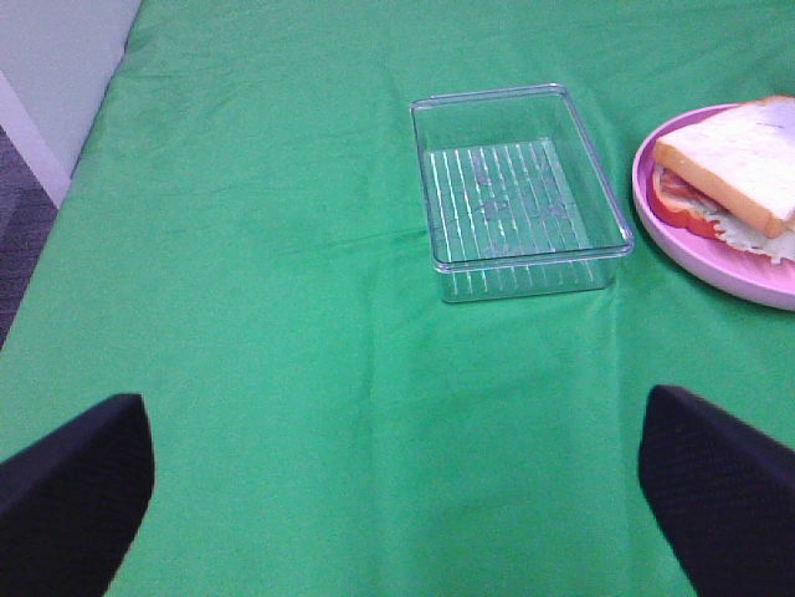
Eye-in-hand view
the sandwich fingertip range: 16.2 inches
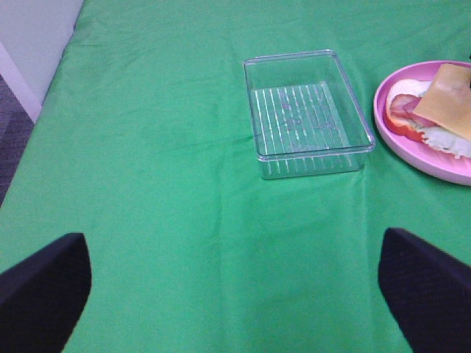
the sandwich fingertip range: 15.8 inches
